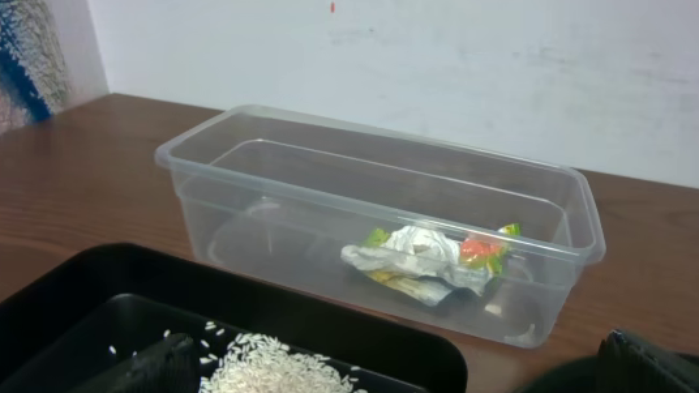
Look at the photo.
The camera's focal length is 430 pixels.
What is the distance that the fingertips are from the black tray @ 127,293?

12.0 inches

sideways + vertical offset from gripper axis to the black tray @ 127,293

8.2 inches to the left; 5.0 inches down

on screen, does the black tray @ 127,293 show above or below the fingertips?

above

